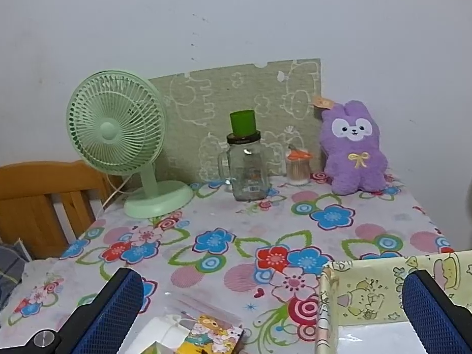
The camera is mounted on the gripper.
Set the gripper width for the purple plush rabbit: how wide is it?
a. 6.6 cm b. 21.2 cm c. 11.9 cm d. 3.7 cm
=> c
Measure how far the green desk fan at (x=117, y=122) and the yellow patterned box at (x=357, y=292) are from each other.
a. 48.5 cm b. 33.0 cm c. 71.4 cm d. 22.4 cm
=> a
